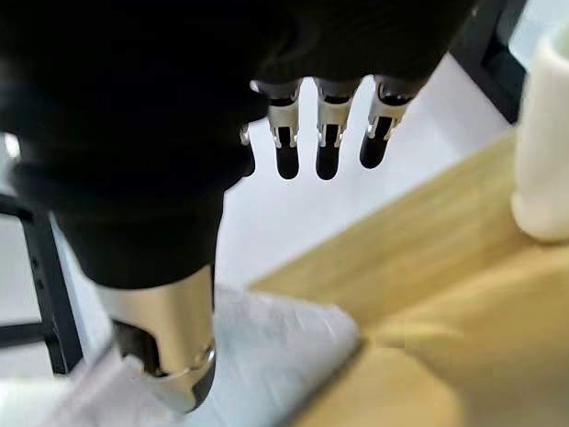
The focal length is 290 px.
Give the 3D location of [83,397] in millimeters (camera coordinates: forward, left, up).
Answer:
(132, 99, -90)

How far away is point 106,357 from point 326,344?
0.115 metres

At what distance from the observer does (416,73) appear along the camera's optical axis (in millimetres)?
76

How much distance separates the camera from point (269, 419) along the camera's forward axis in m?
0.099

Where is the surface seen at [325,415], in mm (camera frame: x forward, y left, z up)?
(100, -15, -73)

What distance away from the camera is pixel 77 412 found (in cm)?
12.9

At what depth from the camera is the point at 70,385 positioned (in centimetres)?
14.1

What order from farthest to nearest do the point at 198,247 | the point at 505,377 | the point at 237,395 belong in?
1. the point at 505,377
2. the point at 237,395
3. the point at 198,247

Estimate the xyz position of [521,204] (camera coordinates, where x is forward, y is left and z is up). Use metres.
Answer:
(0.179, -0.143, 0.005)

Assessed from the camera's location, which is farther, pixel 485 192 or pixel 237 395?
pixel 485 192

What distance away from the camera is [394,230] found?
217mm

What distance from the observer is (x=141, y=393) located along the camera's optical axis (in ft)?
0.435

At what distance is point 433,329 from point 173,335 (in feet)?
0.453

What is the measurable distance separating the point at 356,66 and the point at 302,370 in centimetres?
9.8

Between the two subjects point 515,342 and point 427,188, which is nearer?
point 515,342

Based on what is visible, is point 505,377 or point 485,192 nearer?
point 505,377

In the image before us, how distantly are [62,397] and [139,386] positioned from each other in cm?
4.2

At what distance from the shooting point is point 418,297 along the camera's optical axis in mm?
197

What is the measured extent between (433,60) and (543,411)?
0.164m

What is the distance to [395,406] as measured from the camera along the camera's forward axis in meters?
0.099

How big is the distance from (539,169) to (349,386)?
146mm

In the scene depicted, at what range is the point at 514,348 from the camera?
13.7 cm

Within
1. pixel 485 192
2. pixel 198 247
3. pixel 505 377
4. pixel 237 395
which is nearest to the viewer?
pixel 198 247
